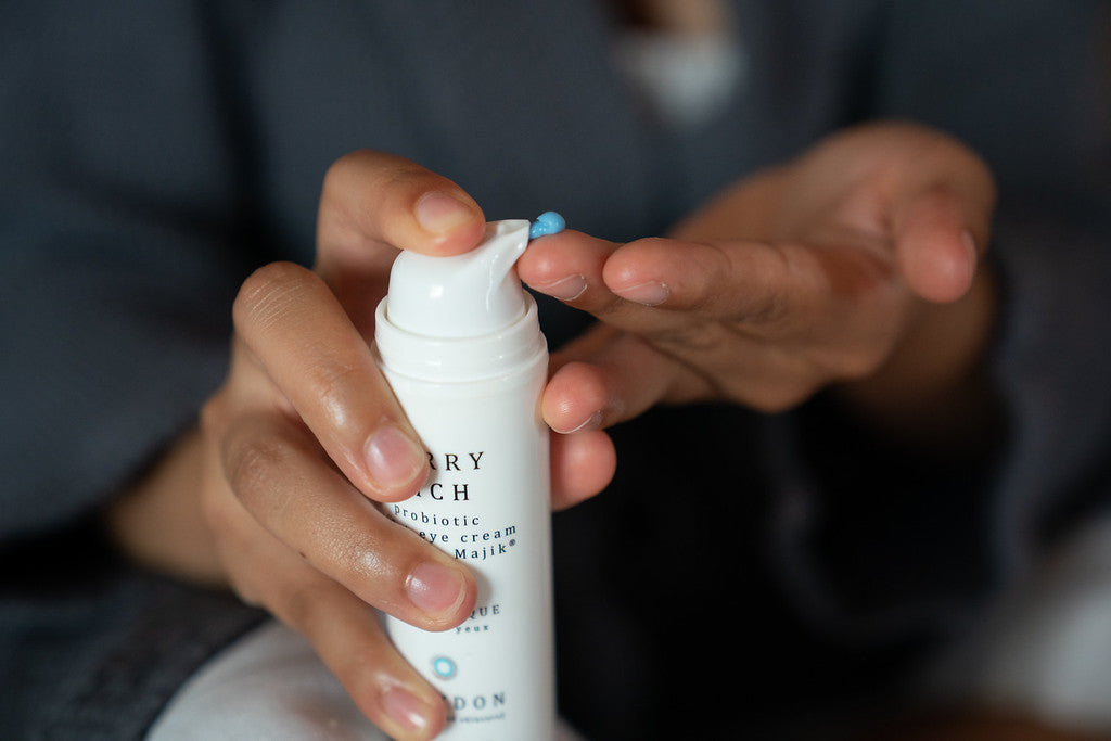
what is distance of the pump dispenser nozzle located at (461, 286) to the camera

about 24.1 centimeters

